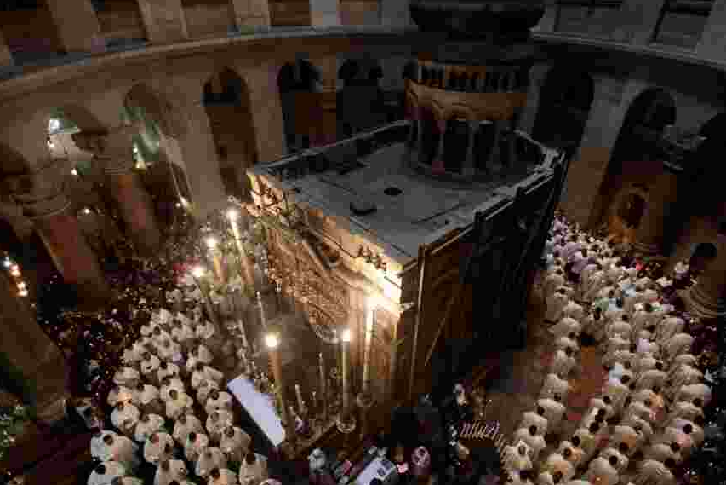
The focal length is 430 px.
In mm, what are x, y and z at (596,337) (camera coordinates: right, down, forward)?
(7609, 3085, 13778)

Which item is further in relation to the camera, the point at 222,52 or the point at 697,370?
the point at 222,52

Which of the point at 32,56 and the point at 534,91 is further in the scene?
the point at 534,91

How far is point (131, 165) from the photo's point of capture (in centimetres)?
1494

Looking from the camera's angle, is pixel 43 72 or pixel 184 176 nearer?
pixel 43 72

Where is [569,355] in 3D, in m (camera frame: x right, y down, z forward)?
(6.02, 3.30, 12.31)

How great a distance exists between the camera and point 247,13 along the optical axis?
15.5m

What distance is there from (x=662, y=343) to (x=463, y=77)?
9920 millimetres

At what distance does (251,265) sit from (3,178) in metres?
6.89

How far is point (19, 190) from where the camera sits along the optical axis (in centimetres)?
1206

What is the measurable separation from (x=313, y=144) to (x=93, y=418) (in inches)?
537

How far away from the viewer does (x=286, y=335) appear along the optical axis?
42.2ft

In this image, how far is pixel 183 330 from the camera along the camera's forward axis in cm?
1276

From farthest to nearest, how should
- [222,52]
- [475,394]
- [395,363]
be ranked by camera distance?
1. [222,52]
2. [475,394]
3. [395,363]

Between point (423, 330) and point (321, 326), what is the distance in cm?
322

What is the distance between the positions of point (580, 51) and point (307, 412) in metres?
16.4

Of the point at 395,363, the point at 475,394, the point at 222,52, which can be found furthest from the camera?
the point at 222,52

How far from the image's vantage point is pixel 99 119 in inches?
544

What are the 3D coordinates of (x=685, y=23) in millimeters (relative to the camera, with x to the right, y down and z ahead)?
(10691, -7237, 14029)

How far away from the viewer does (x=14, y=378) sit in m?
11.3

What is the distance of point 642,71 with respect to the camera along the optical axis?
49.7 ft

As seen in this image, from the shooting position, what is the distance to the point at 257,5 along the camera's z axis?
15.6m

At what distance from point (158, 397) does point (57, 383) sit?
10.1 ft
